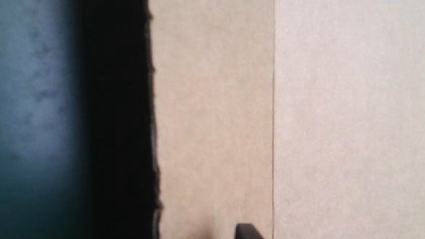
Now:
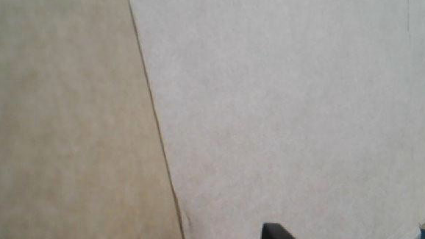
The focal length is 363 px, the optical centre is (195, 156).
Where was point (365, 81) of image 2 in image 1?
[411, 152]
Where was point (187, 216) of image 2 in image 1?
[278, 228]
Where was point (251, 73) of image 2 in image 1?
[336, 129]
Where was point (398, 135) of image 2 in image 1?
out of view
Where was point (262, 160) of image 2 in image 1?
[333, 198]
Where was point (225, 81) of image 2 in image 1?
[319, 132]
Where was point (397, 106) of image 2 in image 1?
out of view
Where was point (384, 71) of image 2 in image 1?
out of view
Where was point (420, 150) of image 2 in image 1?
out of view
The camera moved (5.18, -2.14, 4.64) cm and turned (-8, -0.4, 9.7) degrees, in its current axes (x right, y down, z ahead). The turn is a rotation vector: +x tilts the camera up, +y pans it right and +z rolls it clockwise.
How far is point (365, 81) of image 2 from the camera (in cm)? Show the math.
In image 1: (411, 152)
Lens distortion: small
Corrected for the turn = (411, 152) rotated by (8, 0.4, -9.7) degrees = (410, 63)
Shift in x = 410 - 365 = 45 px
Pixels from centre = 410 - 195 = 215 px
Depth = (focal length * move right - pixels from centre * move ahead) / shift = (363 * 5.18 - 215 * 4.64) / 45 = (1880.34 - 997.6) / 45 = 882.74 / 45 = 19.6 cm
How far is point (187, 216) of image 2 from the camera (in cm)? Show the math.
In image 1: (278, 228)
Lens distortion: small
Corrected for the turn = (278, 228) rotated by (8, 0.4, -9.7) degrees = (286, 162)
Shift in x = 286 - 187 = 99 px
Pixels from centre = 286 - 195 = 91 px
Depth = (focal length * move right - pixels from centre * move ahead) / shift = (363 * 5.18 - 91 * 4.64) / 99 = (1880.34 - 422.24) / 99 = 1458.1 / 99 = 14.7 cm
